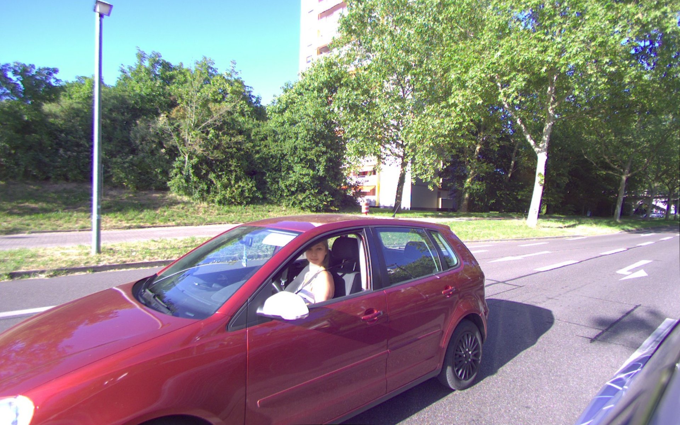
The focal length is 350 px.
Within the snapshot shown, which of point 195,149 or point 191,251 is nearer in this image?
point 191,251

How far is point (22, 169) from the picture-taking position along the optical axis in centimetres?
1673

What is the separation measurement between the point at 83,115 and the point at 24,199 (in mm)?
5160

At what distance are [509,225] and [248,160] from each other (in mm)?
16247

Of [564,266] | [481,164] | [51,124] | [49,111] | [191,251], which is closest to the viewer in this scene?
[191,251]

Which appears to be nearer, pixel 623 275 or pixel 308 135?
pixel 623 275

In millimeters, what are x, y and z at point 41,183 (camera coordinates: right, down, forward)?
(-14234, -1147, 17008)

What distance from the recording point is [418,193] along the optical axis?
46006mm

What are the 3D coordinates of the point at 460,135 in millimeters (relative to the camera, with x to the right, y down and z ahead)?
(10375, -5858, 29114)

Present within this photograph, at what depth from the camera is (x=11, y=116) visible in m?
16.2

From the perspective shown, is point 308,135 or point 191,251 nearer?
point 191,251

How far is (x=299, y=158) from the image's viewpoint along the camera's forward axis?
2217 centimetres

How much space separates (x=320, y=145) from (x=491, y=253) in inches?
550

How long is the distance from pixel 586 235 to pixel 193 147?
899 inches

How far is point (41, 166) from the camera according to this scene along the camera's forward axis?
17.3 m

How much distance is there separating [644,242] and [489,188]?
2145cm

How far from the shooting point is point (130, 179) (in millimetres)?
18325

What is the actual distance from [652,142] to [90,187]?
1834 inches

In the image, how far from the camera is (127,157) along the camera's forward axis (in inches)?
721

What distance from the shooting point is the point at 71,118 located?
805 inches

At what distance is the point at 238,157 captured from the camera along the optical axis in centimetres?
2102

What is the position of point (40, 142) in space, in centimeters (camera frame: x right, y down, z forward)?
(-1516, -324, 1805)

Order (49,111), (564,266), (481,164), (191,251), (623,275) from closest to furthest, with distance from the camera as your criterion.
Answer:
(191,251) → (623,275) → (564,266) → (49,111) → (481,164)
